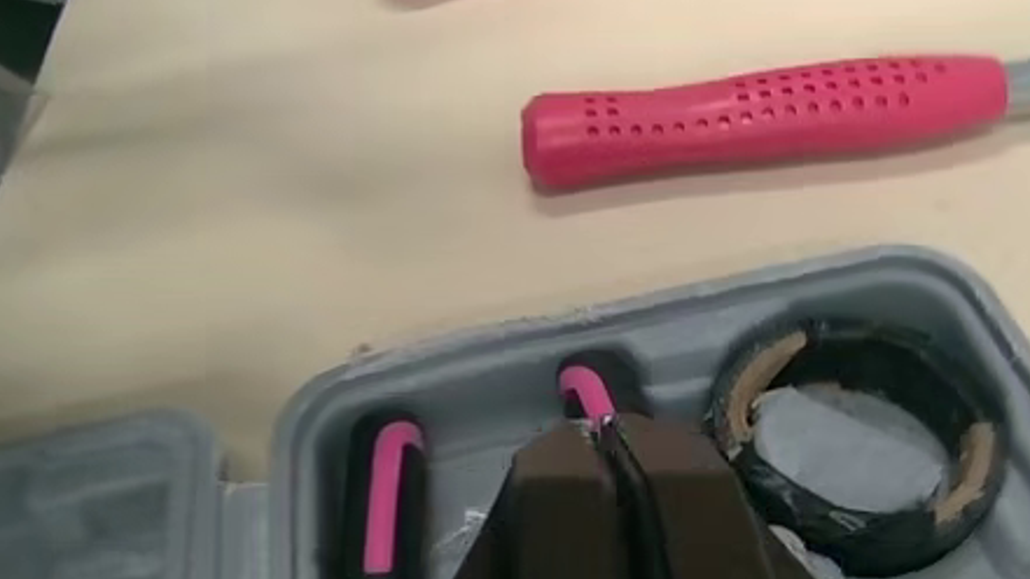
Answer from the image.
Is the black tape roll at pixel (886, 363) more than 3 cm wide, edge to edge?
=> yes
